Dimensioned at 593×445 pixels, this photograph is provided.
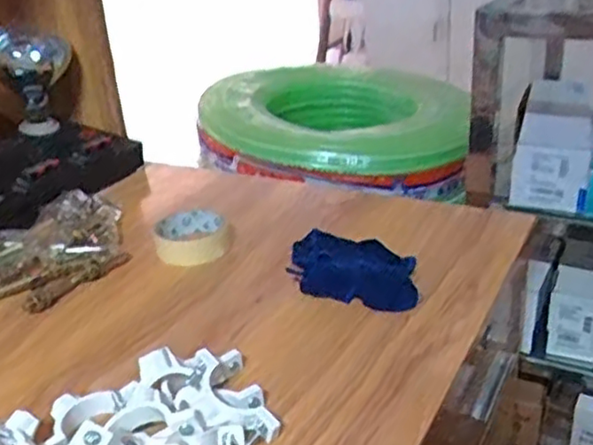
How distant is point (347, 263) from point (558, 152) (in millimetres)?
326

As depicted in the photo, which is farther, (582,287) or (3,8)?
(3,8)

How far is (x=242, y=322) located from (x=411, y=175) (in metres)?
0.532

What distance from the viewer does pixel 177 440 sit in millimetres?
458

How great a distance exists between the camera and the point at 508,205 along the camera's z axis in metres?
0.846

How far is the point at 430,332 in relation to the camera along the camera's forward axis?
588mm

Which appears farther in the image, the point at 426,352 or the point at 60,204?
the point at 60,204

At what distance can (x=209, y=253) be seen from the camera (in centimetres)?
74.7

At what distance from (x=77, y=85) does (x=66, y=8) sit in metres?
0.117

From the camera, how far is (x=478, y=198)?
0.888 m

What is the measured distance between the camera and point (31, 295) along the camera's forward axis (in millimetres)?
672

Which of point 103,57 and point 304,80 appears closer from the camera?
point 103,57

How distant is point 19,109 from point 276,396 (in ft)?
2.238

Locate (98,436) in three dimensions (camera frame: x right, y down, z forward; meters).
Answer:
(-0.124, 0.134, 0.423)

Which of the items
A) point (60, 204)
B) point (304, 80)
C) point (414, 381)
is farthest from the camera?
point (304, 80)

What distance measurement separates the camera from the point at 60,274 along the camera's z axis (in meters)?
0.725

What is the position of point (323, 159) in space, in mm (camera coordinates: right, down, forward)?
(42, -97, 1034)

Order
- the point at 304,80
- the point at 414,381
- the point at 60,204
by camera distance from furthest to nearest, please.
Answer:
the point at 304,80, the point at 60,204, the point at 414,381

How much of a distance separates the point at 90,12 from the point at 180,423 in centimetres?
73.4

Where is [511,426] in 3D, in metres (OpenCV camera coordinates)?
(0.311, 0.296, 0.977)

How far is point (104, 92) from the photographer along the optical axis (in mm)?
1042

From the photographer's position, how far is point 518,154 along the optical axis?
2.713 ft

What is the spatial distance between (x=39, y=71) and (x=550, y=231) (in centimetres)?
75.2
